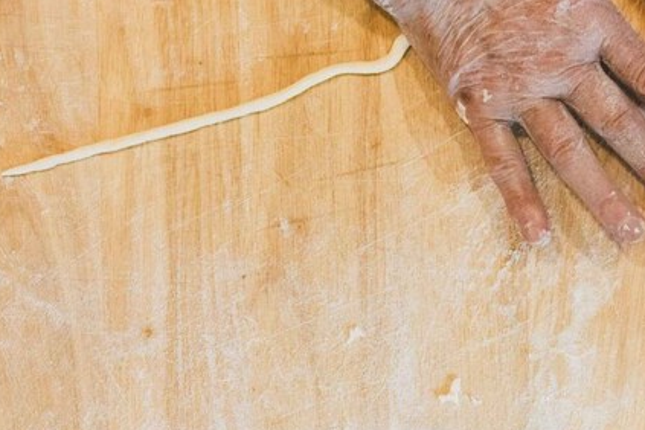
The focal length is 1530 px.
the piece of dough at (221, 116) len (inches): 8.4
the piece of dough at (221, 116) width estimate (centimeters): 0.6
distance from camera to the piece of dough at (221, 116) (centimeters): 76.8
